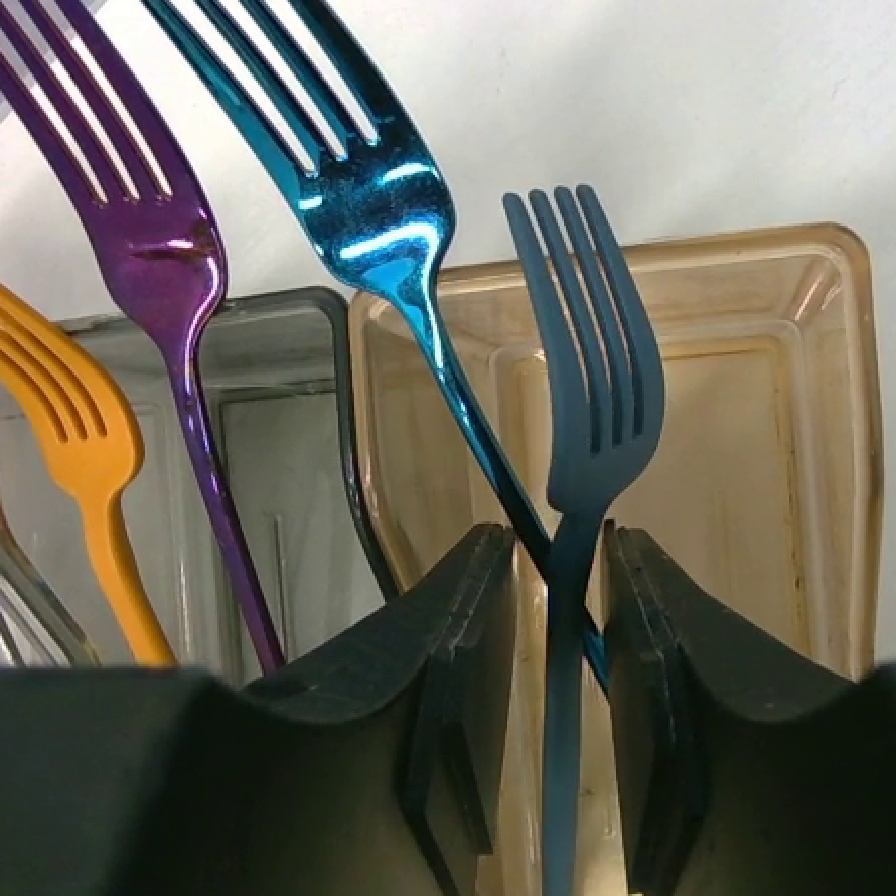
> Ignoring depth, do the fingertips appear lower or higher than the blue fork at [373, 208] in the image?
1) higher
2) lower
2
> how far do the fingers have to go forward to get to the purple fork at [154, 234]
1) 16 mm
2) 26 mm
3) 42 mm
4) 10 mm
2
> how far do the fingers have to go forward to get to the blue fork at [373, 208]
18 mm
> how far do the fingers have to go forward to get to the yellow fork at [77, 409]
18 mm
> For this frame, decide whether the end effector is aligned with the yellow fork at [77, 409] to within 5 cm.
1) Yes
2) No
2
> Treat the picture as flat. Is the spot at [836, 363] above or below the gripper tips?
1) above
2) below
1
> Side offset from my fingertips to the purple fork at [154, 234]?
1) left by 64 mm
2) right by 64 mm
1
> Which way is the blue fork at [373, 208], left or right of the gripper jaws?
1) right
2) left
2
